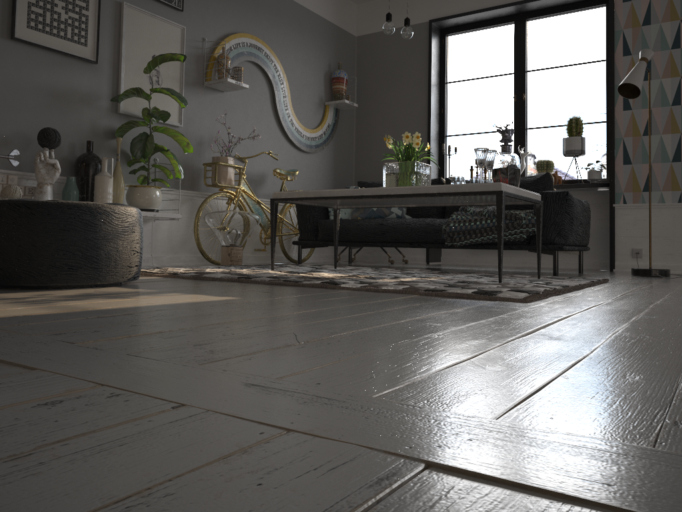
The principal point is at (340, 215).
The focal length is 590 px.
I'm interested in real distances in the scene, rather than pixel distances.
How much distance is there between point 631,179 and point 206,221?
3.68 metres

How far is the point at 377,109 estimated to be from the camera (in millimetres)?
6689

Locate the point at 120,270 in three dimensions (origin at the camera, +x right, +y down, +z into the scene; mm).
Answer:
(-907, 224, 2420)

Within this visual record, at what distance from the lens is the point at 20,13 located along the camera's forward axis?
142 inches

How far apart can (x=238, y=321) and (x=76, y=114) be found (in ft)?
10.0

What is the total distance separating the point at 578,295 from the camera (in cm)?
248

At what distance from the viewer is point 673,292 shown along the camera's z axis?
275 centimetres

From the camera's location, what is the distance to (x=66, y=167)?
386 centimetres

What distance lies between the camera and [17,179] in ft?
11.5

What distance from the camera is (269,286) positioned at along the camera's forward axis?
2.64m

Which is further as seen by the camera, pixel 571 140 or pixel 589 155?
pixel 589 155

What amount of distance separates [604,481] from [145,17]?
4553mm

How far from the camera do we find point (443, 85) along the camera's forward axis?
6.47 meters

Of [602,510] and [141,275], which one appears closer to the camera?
[602,510]

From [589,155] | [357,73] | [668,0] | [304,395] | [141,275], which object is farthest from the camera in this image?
[589,155]

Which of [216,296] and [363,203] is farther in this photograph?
[363,203]

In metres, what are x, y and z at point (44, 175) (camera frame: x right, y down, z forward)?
(-1.77, -0.24, 3.53)

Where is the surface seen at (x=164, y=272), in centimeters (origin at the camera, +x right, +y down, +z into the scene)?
(-98, 32, 328)

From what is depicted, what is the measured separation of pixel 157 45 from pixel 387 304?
11.0 ft

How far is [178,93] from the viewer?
425 cm

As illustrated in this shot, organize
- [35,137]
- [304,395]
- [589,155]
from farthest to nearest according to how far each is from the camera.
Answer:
[589,155], [35,137], [304,395]

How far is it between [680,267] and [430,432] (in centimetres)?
516

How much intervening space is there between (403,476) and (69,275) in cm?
207
